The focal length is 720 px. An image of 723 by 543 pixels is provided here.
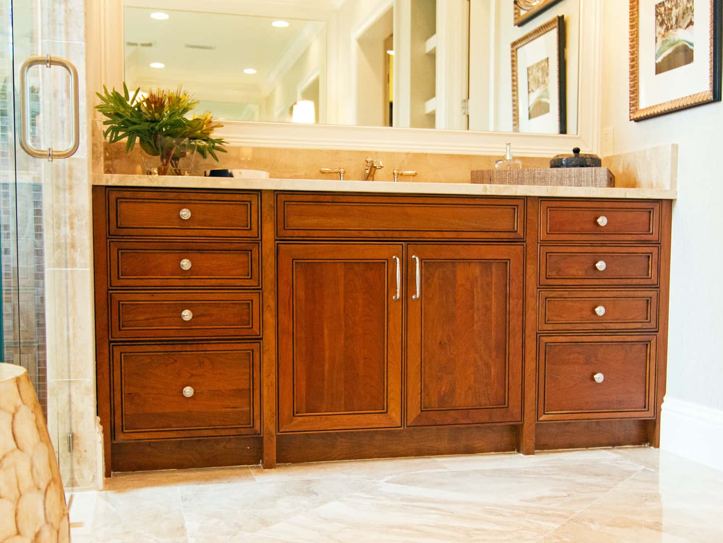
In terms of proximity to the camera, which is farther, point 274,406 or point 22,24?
point 274,406

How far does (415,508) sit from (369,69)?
161cm

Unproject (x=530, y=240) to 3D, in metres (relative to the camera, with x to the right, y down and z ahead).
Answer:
(0.56, -0.10, 2.37)

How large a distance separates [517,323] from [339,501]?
0.85 meters

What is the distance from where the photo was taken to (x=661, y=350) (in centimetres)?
249

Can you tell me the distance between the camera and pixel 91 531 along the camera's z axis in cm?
171

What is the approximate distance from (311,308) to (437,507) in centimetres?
70

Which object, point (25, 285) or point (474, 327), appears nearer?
point (25, 285)

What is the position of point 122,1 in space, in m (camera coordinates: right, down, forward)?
(-0.83, -0.94, 2.49)

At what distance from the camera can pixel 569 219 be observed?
2396 millimetres

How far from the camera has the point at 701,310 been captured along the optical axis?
2381 mm

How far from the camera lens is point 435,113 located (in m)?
2.79

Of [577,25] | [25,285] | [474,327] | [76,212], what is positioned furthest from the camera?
[577,25]

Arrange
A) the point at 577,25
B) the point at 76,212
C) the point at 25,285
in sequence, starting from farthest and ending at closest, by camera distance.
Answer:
the point at 577,25
the point at 76,212
the point at 25,285

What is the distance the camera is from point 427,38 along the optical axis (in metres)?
2.76

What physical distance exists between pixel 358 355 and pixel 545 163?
123cm

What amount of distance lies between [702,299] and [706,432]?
43cm

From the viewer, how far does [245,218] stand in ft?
7.06

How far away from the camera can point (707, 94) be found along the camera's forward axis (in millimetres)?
2328

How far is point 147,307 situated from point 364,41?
130 cm

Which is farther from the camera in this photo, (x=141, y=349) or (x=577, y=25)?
(x=577, y=25)

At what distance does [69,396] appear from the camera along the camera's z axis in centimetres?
199

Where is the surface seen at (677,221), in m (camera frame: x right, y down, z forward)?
(1.09, -0.17, 2.48)
